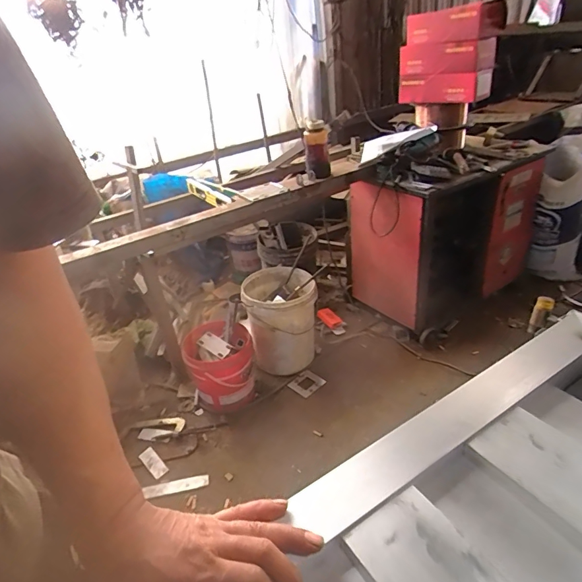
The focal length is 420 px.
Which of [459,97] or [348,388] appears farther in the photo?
[459,97]

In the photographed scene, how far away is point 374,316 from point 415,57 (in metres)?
1.545

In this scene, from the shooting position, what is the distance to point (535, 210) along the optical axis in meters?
2.403

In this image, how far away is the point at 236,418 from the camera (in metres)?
1.739

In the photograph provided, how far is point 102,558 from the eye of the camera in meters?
0.295

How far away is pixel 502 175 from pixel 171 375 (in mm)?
1887

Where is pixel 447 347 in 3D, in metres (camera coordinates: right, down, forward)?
(0.782, 0.281, 2.094)

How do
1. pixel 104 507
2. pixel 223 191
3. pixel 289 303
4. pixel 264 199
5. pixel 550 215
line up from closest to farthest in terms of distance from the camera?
pixel 104 507
pixel 264 199
pixel 289 303
pixel 223 191
pixel 550 215

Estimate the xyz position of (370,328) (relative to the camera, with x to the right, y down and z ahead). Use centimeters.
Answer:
(43.3, 20.3, 228.5)

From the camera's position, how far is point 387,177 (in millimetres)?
1888

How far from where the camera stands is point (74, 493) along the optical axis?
0.308 m

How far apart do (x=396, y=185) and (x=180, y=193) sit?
4.303ft

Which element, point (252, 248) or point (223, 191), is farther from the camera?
point (252, 248)

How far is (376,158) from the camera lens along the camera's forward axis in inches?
82.72

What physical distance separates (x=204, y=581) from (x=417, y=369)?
1.840 meters

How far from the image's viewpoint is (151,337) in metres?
2.139

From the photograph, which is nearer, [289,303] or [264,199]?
[264,199]

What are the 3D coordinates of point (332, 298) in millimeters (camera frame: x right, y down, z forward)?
(263, 48, 2635)

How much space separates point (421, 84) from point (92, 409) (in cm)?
248.7

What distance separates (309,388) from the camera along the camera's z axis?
1.875 meters

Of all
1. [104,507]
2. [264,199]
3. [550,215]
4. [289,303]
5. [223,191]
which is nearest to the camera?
[104,507]

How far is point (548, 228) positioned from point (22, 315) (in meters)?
2.756

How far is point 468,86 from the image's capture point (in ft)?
7.219
